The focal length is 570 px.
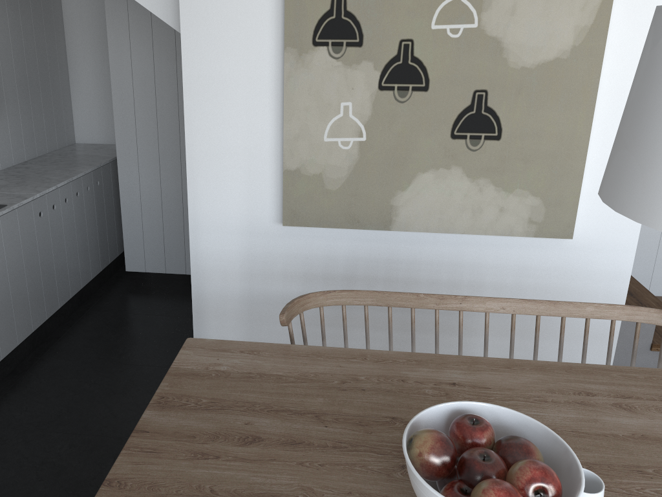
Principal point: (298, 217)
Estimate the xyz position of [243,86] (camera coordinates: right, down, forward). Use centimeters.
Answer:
(-25, -58, 254)

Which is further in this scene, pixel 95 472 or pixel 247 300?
pixel 247 300

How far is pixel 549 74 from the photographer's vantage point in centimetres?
234

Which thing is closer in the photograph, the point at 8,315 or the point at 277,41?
the point at 277,41

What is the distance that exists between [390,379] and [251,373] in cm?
38

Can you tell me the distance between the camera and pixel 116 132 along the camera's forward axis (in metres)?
3.92

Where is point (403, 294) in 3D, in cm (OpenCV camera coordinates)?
(36, 26, 194)

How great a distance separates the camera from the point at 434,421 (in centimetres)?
117

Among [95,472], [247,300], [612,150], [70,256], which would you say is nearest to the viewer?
[612,150]

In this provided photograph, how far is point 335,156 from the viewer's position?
99.8 inches

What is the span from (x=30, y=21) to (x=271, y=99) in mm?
2576

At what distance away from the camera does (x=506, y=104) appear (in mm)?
2394

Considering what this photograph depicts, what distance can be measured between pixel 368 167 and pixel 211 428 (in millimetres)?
1480

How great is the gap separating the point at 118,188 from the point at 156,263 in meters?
0.71

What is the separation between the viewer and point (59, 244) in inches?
141

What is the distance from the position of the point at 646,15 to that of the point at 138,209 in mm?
3191

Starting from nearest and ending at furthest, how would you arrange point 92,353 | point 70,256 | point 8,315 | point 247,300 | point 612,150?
point 612,150 → point 247,300 → point 8,315 → point 92,353 → point 70,256

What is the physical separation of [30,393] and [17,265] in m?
0.69

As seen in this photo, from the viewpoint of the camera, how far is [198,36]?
2499mm

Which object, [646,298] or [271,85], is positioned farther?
[646,298]

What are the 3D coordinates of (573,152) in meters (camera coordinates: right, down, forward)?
(1.17, -0.28, 2.42)

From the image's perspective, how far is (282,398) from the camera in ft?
4.80

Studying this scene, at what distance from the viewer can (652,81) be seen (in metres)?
0.79
